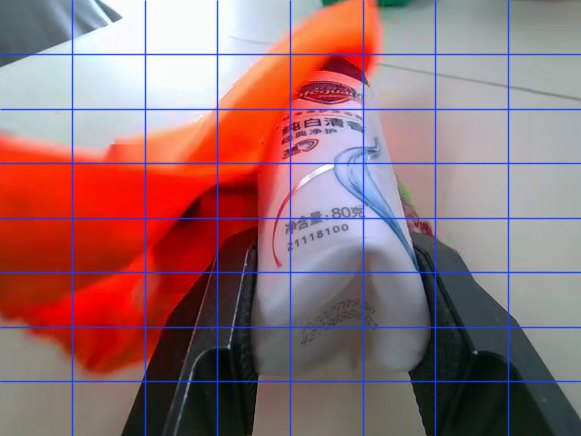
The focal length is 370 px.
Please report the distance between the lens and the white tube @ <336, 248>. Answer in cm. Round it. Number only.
6
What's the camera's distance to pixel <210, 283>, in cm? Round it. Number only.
7
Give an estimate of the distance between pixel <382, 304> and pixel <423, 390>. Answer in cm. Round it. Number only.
2
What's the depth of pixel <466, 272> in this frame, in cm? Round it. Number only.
7
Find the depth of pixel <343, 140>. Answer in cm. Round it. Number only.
8
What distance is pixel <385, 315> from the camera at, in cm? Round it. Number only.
7
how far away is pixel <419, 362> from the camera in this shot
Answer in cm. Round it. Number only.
7
